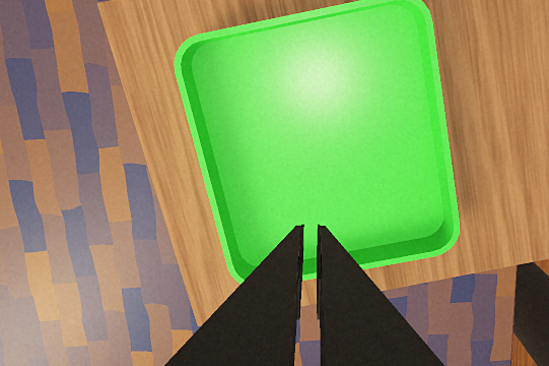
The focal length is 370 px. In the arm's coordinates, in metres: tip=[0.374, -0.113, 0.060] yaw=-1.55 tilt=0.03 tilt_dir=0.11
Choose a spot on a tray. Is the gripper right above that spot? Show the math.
Tray: at (323, 133)
Spot straight below the gripper: (313, 154)
Offset right in the picture ≈ 0.008 m
Offset up in the picture ≈ 0.017 m
Picture right, in the arm's axes = (cos(yaw), sin(yaw)) = (cos(-1.55), sin(-1.55)) = (0.021, -1.000)
Picture up, in the arm's axes = (-sin(yaw), cos(yaw)) = (1.000, 0.021)
Move = offset right × picture right + offset up × picture up = 0.008 × (0.021, -1.000) + 0.017 × (1.000, 0.021) = (0.017, -0.008) m
Target = tip + move = (0.374, -0.113) + (0.017, -0.008) = (0.391, -0.121) m
Length of the move = √(0.017² + (-0.008)²) = 0.019 m
Lined up (within 0.02 m)? 0.019 < 0.02, so yes
